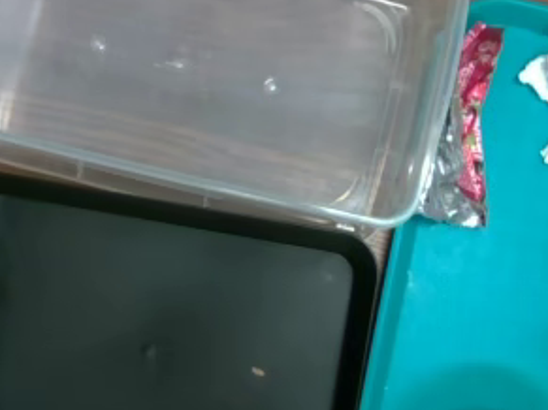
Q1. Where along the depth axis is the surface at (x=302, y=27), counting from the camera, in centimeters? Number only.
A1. 42.9

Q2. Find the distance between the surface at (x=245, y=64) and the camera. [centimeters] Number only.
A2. 42.6

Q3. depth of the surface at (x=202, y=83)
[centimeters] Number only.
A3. 42.4

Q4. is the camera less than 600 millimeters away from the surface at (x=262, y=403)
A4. yes

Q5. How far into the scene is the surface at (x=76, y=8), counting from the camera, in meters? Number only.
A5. 0.432

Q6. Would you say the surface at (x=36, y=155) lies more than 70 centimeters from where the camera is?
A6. no

